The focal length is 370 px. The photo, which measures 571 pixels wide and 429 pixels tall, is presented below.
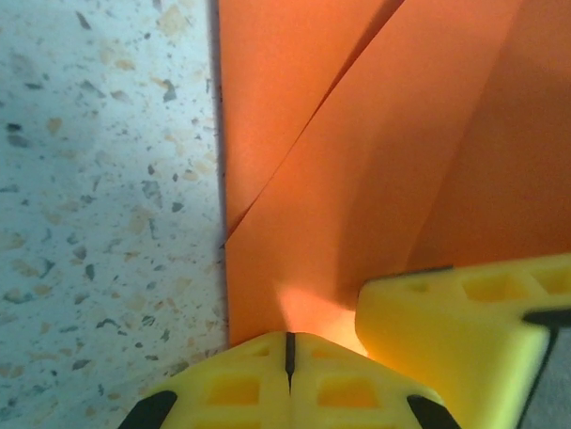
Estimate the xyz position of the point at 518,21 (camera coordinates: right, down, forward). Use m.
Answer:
(0.074, -0.062, 0.116)

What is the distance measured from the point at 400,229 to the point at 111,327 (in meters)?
0.080

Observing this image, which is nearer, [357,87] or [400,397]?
[400,397]

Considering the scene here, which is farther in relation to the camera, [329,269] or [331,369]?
[329,269]

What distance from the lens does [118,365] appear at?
0.073 m

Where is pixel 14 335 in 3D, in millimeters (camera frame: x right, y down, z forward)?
(-46, 20, 61)

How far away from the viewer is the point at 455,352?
6.7 cm

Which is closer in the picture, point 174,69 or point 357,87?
point 174,69

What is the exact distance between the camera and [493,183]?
0.130 metres

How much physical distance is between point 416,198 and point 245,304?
60 millimetres

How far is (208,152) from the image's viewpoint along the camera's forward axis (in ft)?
0.238

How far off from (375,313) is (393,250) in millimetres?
27

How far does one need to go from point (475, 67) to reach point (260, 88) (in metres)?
0.075

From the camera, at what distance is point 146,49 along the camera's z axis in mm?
61

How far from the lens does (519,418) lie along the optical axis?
0.201ft

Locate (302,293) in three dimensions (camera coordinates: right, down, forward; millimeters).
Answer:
(5, 21, 96)

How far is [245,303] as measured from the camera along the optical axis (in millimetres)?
86

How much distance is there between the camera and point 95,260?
2.56 inches

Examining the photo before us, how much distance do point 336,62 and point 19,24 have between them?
0.196ft

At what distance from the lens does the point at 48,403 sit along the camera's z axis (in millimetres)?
67
